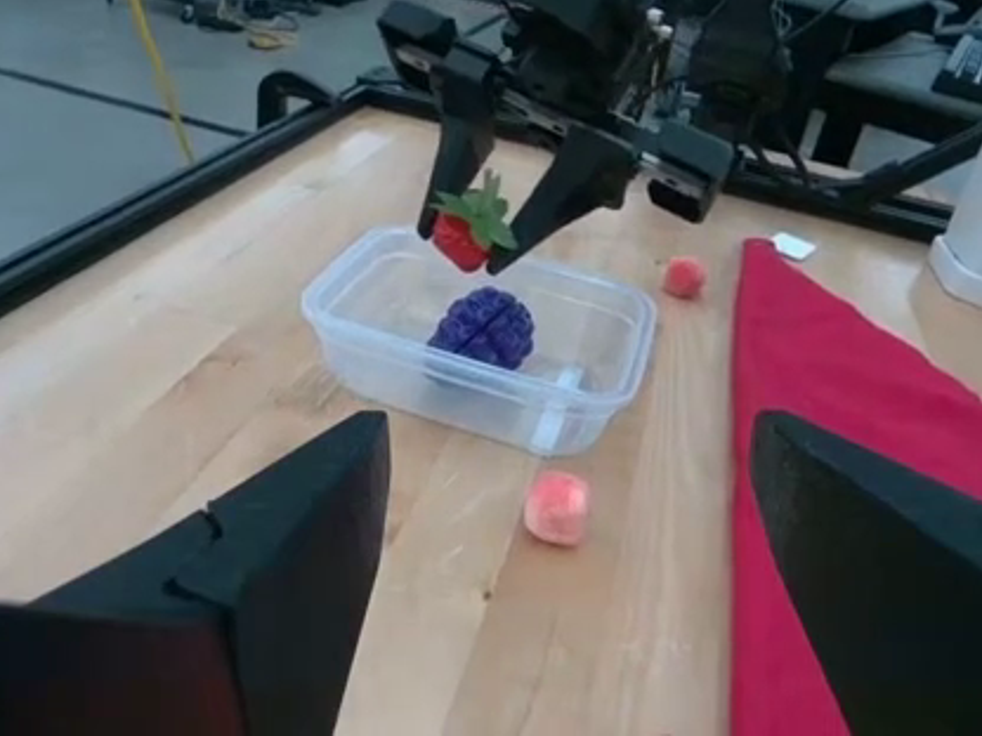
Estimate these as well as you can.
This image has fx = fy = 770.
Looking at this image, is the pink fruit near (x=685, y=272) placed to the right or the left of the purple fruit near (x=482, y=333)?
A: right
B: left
A
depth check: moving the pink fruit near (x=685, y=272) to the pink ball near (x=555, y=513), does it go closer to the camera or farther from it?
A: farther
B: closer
B
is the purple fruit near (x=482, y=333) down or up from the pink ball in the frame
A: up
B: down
A
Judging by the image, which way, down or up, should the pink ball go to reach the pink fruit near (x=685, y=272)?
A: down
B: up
B
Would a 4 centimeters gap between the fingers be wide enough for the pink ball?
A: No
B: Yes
B
